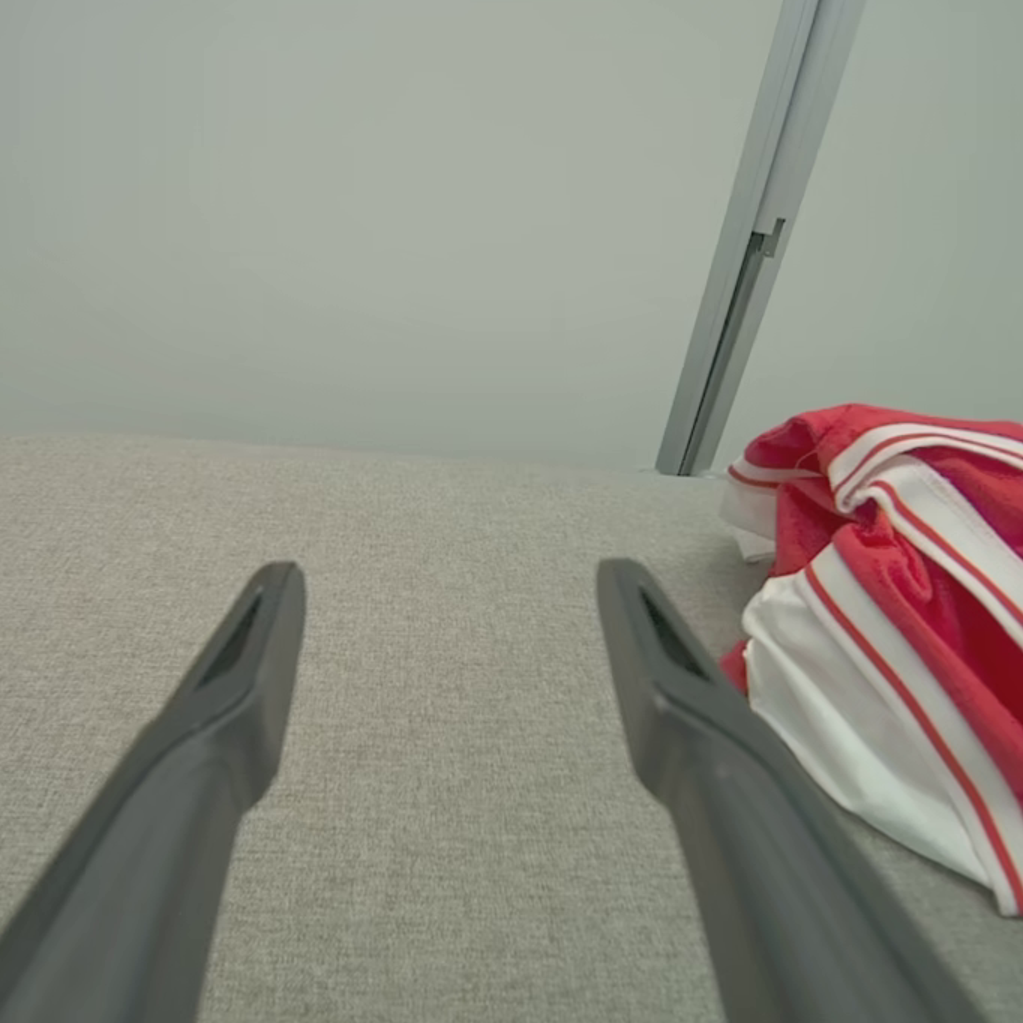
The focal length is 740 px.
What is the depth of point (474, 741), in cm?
25.1
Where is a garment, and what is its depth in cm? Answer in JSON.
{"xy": [978, 633], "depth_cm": 23.2}
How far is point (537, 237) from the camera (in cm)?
66.5
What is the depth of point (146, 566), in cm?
32.1
